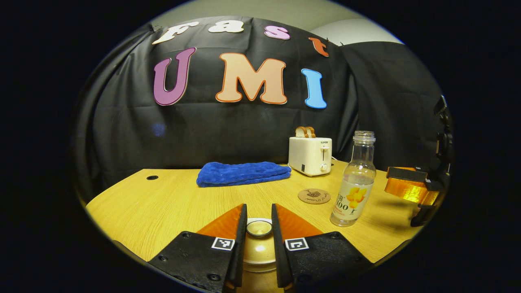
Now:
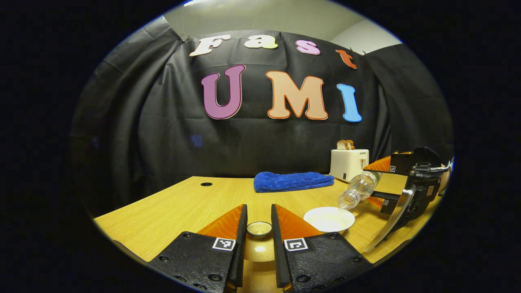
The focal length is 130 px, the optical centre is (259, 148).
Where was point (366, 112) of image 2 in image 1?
[333, 100]
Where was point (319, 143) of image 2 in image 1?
[275, 130]
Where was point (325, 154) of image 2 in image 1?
[282, 142]
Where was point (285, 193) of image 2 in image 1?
[230, 188]
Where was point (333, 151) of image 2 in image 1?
[291, 139]
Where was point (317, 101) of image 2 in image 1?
[276, 85]
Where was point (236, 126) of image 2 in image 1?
[182, 112]
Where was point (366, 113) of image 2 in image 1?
[332, 101]
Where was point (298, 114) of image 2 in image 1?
[251, 98]
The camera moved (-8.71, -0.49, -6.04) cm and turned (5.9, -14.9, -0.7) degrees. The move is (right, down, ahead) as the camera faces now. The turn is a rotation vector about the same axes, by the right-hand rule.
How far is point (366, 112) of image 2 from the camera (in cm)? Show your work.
In image 1: (333, 100)
Lens distortion: too large to triangulate
Depth: about 63.1 cm
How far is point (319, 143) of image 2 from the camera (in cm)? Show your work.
In image 1: (275, 130)
Lens distortion: too large to triangulate
Depth: about 65.3 cm
